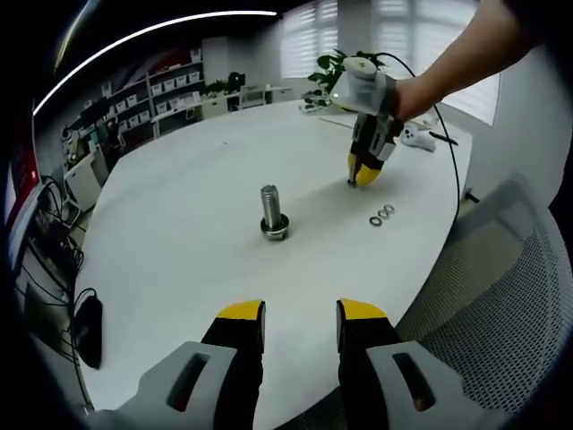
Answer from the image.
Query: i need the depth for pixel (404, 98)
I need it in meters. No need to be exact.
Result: 0.19 m
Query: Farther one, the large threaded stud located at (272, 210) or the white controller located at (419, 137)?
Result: the white controller
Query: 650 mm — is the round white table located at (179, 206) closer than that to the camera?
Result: yes
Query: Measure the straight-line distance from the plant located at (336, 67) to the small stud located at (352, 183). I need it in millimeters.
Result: 795 mm
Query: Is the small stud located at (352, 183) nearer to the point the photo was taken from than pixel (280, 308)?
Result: no
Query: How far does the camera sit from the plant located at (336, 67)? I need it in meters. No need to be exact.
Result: 0.71 m
